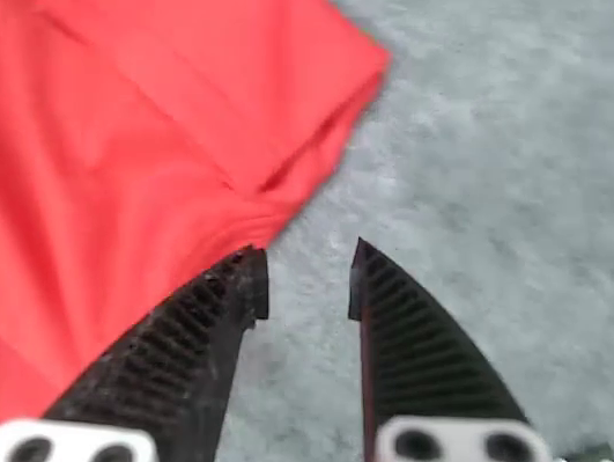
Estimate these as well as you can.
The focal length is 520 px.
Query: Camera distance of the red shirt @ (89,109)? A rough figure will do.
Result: ~0.20m
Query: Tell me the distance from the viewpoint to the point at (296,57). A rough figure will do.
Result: ~0.20m
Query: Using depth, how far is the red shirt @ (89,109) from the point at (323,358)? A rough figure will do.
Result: ~0.14m
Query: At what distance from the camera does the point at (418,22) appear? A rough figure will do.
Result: ~0.20m
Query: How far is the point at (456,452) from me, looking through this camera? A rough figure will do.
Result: ~0.07m
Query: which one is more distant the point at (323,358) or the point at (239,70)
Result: the point at (323,358)
